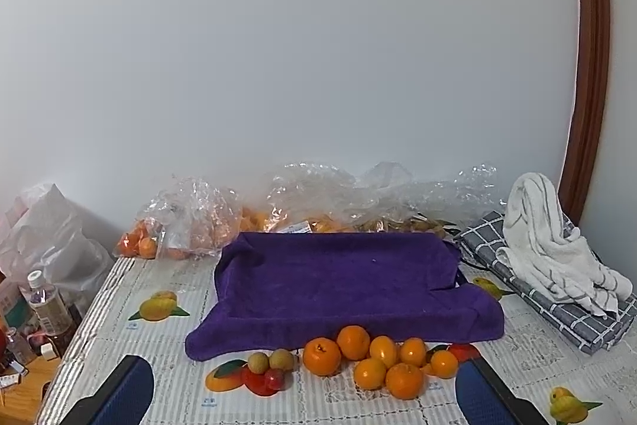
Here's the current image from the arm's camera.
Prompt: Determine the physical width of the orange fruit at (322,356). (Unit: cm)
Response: I'd estimate 4.1 cm.

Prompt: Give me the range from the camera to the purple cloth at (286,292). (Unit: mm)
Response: Roughly 510 mm from the viewpoint.

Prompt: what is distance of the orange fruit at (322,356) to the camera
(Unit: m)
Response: Looks like 0.374 m.

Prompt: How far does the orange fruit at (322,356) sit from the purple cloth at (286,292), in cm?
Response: The distance is about 15.3 cm.

